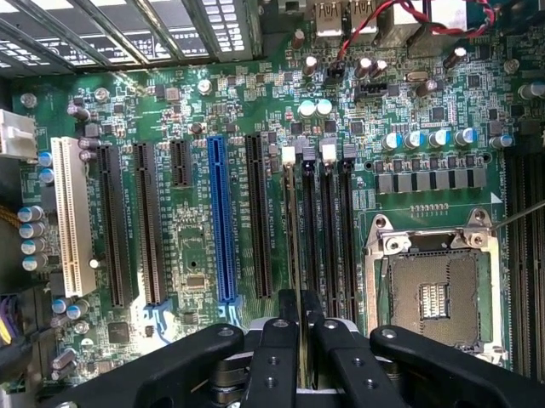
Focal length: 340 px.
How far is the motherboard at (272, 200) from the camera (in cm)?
19.4
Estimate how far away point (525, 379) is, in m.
0.08
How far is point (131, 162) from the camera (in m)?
0.19
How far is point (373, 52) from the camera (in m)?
0.19
